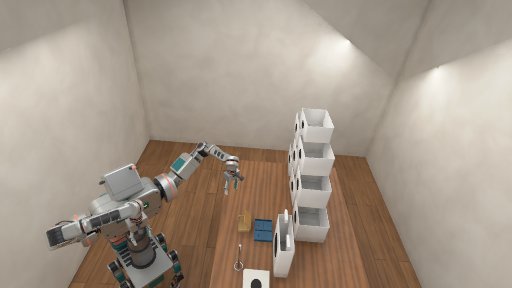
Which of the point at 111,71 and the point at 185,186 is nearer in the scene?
the point at 111,71

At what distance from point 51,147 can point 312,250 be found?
221.3 cm

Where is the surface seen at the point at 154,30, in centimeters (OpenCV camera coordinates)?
(-120.9, -135.2, 329.9)

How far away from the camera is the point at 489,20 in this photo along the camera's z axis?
2.239 meters

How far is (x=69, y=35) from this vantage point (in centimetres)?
227.9

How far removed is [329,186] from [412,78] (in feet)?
6.466

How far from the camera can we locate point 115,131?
319.2cm

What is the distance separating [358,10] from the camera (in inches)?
122.07

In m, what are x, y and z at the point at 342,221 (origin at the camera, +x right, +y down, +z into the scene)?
(0.765, 0.686, 2.450)

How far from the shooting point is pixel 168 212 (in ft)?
10.717

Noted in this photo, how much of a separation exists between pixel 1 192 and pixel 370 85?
3.809m

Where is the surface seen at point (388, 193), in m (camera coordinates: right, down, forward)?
(1.719, 0.642, 3.593)

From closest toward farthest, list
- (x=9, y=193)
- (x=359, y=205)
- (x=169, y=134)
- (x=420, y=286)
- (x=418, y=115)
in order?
(x=9, y=193) < (x=420, y=286) < (x=418, y=115) < (x=359, y=205) < (x=169, y=134)

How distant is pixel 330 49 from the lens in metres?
3.375

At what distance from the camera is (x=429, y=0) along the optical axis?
301.9 centimetres

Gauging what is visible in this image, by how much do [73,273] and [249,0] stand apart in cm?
328.6

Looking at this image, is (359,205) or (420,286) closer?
(420,286)

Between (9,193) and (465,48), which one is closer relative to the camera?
(9,193)

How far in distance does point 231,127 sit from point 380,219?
2.350m

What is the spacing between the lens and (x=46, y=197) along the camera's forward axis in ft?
7.105

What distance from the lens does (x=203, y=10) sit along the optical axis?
3.148 metres

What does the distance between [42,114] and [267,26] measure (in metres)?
2.381

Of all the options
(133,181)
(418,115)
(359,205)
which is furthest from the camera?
(359,205)
